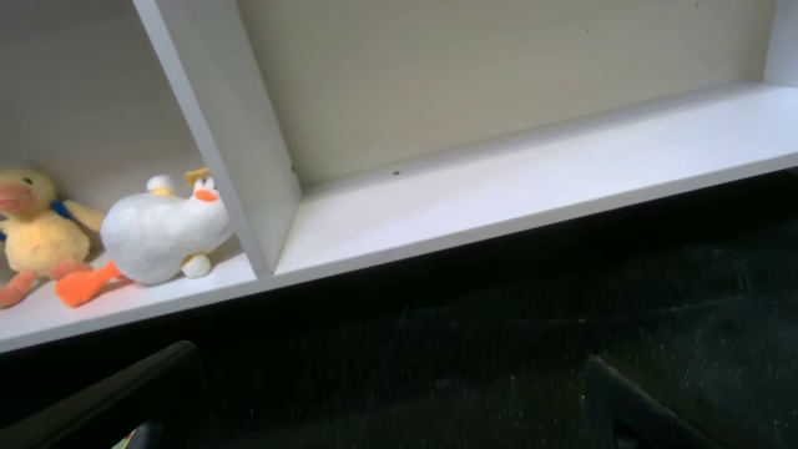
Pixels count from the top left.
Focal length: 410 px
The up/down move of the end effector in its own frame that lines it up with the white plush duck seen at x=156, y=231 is 8.0 centimeters down.
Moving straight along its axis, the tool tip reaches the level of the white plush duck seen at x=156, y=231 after 20.4 centimeters.
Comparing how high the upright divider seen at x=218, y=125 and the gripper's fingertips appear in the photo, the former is higher.
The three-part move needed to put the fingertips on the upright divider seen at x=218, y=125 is 12.7 centimeters to the left, 0.3 centimeters up and 20.6 centimeters forward.
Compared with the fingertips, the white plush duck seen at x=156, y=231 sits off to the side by 19.4 centimeters to the left.
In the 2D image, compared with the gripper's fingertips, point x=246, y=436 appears lower.
